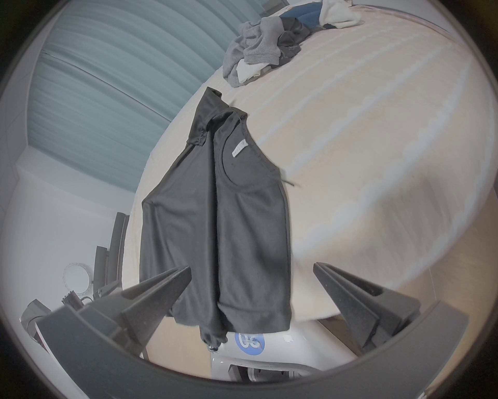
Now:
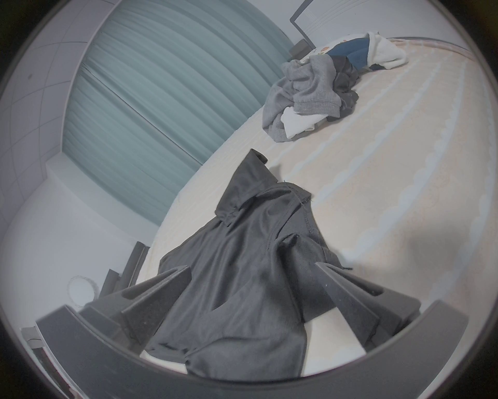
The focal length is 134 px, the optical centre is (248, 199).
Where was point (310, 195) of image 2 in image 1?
[246, 114]
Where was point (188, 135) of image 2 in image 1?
[155, 93]
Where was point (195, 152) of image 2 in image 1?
[163, 110]
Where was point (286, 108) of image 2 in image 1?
[240, 60]
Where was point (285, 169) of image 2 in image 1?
[237, 102]
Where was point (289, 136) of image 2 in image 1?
[241, 81]
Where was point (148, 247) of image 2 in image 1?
[129, 215]
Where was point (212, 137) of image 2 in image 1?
[180, 93]
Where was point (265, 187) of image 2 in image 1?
[220, 111]
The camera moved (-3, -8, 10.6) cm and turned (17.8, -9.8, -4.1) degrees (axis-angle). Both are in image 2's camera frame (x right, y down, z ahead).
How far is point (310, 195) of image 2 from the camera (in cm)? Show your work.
In image 1: (246, 114)
Lens distortion: too large to triangulate
Estimated depth ≈ 15.9 cm
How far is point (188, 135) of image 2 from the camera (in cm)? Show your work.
In image 1: (155, 93)
Lens distortion: too large to triangulate
Estimated depth ≈ 137.8 cm
